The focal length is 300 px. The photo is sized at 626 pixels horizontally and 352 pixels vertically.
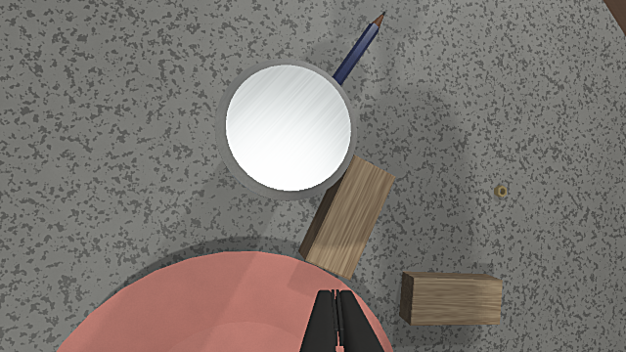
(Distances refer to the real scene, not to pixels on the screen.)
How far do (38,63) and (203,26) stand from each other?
0.372 feet

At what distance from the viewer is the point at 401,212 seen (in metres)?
0.262

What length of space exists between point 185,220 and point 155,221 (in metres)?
0.021

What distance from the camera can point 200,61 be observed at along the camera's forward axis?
22.8cm

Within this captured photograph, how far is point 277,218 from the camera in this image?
238 millimetres

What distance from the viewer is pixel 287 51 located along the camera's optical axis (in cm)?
24.3

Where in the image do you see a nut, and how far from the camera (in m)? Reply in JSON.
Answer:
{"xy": [502, 193], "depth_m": 0.283}

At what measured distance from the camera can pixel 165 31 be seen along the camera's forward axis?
0.223 meters

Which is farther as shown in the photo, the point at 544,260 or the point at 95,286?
the point at 544,260

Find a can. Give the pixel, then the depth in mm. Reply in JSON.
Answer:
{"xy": [286, 129], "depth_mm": 106}

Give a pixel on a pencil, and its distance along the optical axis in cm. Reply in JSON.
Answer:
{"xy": [357, 50], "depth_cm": 24.6}

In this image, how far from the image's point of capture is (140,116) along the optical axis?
0.218m

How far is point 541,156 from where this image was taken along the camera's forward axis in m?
0.297

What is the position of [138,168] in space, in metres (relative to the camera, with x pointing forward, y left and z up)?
(0.217, 0.127, 0.005)

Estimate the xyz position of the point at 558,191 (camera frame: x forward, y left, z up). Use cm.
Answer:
(30.1, -24.8, -1.5)

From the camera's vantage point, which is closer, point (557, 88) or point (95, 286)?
point (95, 286)

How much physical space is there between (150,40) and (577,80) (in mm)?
405

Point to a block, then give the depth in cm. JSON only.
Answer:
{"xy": [346, 218], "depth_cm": 21.7}

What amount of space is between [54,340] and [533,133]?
433 millimetres

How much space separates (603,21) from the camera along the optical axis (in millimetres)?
319

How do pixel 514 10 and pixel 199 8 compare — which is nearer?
pixel 199 8
